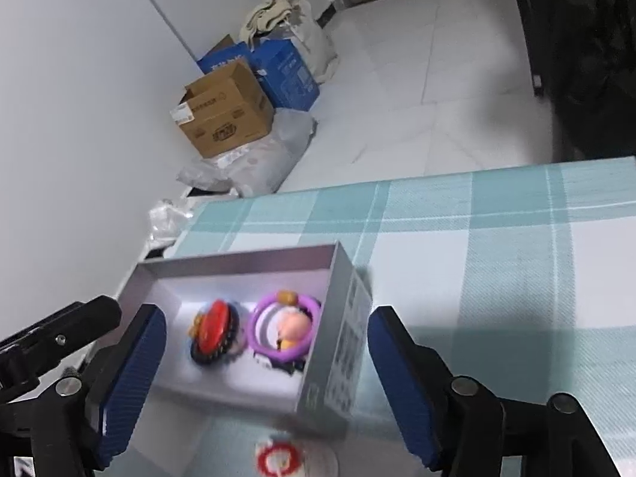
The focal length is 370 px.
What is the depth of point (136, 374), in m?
0.086
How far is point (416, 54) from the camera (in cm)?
131.9
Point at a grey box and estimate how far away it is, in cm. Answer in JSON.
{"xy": [310, 402], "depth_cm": 15.0}
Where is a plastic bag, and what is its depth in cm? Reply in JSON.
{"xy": [253, 169], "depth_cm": 109.2}
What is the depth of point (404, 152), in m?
0.970
